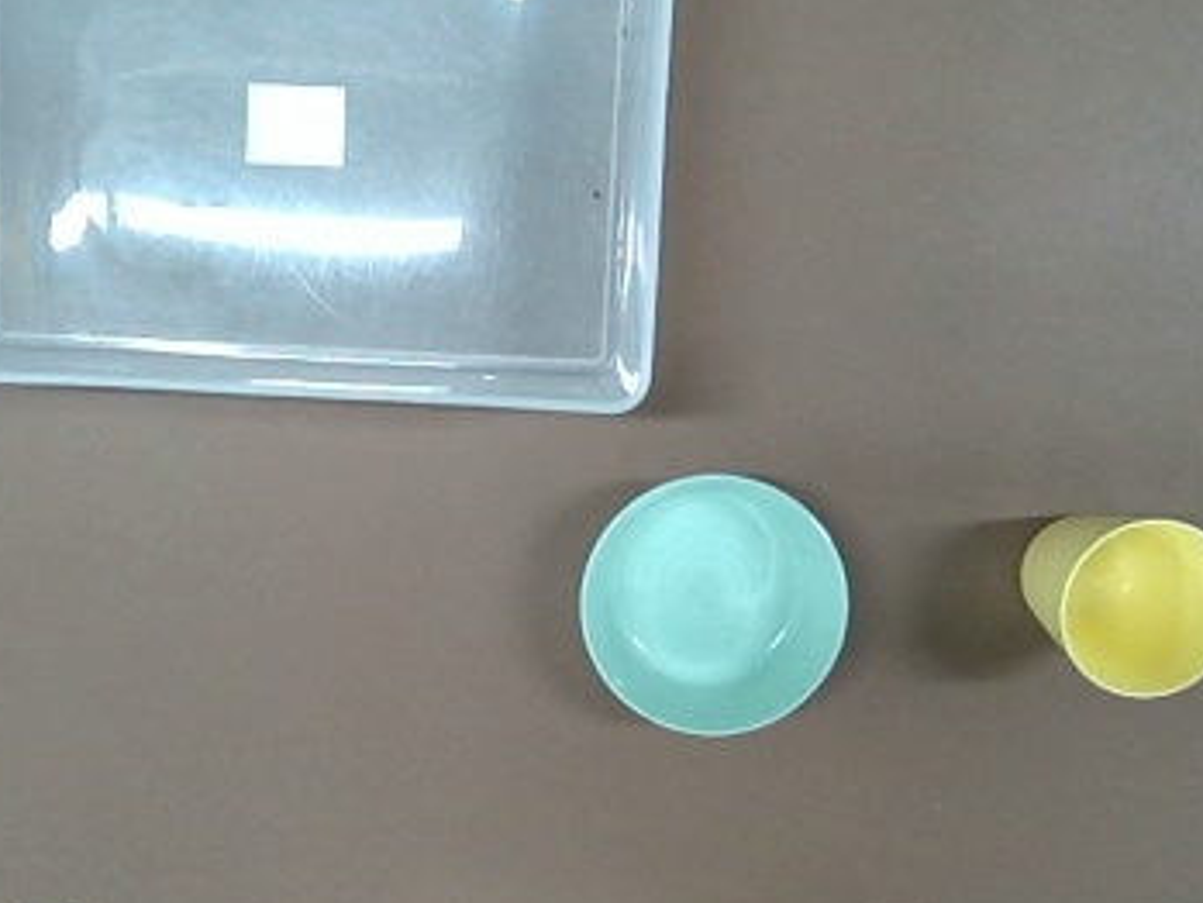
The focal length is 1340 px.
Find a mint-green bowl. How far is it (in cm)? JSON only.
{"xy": [711, 601], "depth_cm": 64.3}
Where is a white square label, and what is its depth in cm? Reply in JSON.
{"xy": [298, 122], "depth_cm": 61.3}
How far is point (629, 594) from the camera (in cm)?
64.3
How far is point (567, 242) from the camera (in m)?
0.62
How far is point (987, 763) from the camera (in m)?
0.65
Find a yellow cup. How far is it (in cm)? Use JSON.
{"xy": [1142, 594], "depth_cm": 60.4}
